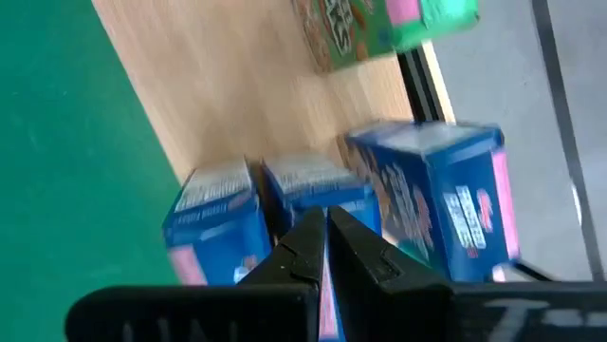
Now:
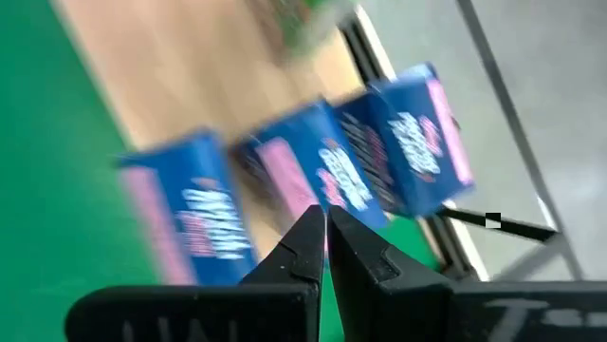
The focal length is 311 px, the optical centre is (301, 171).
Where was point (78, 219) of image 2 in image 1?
[116, 217]
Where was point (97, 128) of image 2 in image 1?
[132, 130]
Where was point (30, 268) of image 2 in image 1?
[75, 258]
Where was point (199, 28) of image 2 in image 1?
[238, 35]
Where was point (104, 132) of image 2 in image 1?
[139, 134]
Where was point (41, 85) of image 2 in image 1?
[78, 84]
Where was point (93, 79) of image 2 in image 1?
[128, 79]
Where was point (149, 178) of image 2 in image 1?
[195, 259]
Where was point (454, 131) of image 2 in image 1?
[511, 202]
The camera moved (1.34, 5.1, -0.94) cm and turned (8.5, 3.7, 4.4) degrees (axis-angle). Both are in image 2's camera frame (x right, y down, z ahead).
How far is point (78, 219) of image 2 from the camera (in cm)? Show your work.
Same point in image 1: (116, 217)
Lens distortion: small
Without the rotation = (116, 217) rotated by (-8.5, -3.7, -4.4) degrees = (86, 285)
Disparity in y = 285 − 219 = 66 px
Pixels from centre = 285 − 171 = 114 px
Depth = (focal length × move down − pixels from centre × move ahead) / disparity = (311 × 5.1 − 114 × (-0.94)) / 66 = (1586.1 − (-107.16)) / 66 = 1693.26 / 66 = 25.7 cm
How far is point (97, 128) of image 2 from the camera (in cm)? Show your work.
Same point in image 1: (132, 130)
Lens distortion: small
Without the rotation = (132, 130) rotated by (-8.5, -3.7, -4.4) degrees = (105, 190)
Disparity in y = 190 − 128 = 62 px
Pixels from centre = 190 − 171 = 19 px
Depth = (focal length × move down − pixels from centre × move ahead) / disparity = (311 × 5.1 − 19 × (-0.94)) / 62 = (1586.1 − (-17.86)) / 62 = 1603.96 / 62 = 25.9 cm
